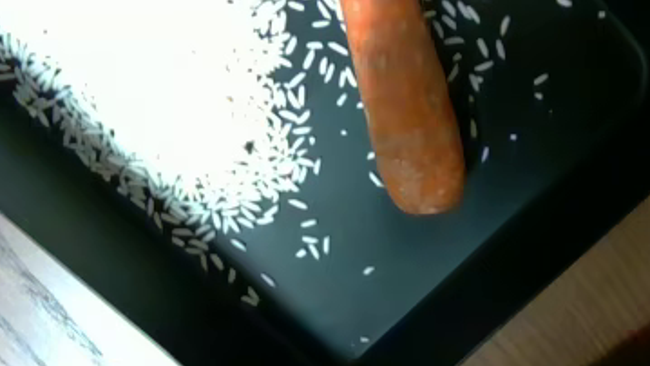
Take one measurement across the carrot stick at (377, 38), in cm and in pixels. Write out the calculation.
Real size ≈ 2.4 cm
Opposite edges: (350, 46), (425, 27)
Apparent size = √((425 − 350)² + (46 − 27)²) = 77 px
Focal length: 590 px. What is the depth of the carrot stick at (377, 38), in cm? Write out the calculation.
Depth = focal length × real size / apparent size = 590 × 2.4 / 77 = 18.4 cm
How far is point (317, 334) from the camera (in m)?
0.219
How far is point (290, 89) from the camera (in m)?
0.200
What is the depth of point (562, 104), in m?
0.206
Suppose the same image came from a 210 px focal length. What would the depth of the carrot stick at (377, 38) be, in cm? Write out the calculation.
Depth = focal length × real size / apparent size = 210 × 2.4 / 77 = 6.5 cm
